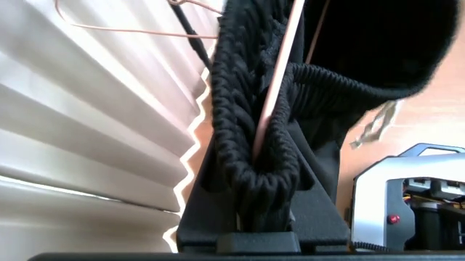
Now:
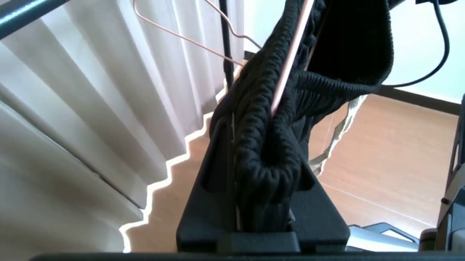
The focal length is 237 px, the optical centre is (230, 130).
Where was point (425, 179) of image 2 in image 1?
[449, 80]
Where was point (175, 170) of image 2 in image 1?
[192, 163]
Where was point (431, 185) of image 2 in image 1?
[458, 83]
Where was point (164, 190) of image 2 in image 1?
[188, 185]
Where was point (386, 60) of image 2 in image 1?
moved
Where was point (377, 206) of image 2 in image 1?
[404, 126]
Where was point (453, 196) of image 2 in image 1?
out of view
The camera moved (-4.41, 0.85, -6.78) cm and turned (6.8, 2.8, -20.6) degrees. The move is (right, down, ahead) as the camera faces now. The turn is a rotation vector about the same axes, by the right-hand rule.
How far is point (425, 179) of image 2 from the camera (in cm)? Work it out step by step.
Match in image 1: (449, 80)
Lens distortion: small
Corrected for the turn = (449, 80) rotated by (-6.8, -2.8, 20.6) degrees = (427, 184)
Parallax in y = 184 - 179 = 5 px, too small to triangulate
Depth ≈ 133.6 cm
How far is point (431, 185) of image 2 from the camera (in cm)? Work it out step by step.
Match in image 1: (458, 83)
Lens distortion: small
Corrected for the turn = (458, 83) rotated by (-6.8, -2.8, 20.6) degrees = (435, 190)
Parallax in y = 190 - 185 = 5 px, too small to triangulate
Depth ≈ 131.1 cm
